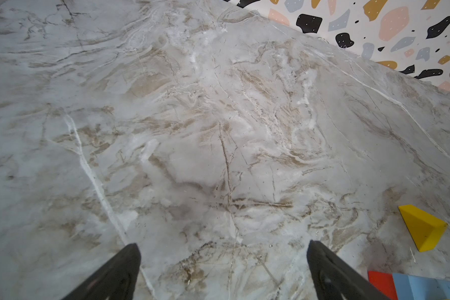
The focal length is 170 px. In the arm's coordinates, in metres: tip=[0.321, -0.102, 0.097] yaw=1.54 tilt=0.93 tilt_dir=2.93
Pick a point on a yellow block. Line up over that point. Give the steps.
Yellow block: pixel (427, 228)
Where the gripper would land: (203, 250)
Gap right in the image: about 0.290 m
Gap up in the image: about 0.020 m
Image right, in the arm's axes = (cos(yaw), sin(yaw)) = (cos(1.54), sin(1.54)) = (0.031, 1.000)
Image up, in the arm's axes = (-sin(yaw), cos(yaw)) = (-1.000, 0.031)
Move = gap right * image right + gap up * image up = 0.290 * (0.031, 1.000) + 0.020 * (-1.000, 0.031) = (-0.011, 0.291) m
New position = tip + move = (0.321, -0.102) + (-0.011, 0.291) = (0.310, 0.189) m
Distance to move = sqrt((-0.011)^2 + 0.291^2) = 0.291 m
Already lined up (within 0.02 m)? 0.291 >= 0.02, so no
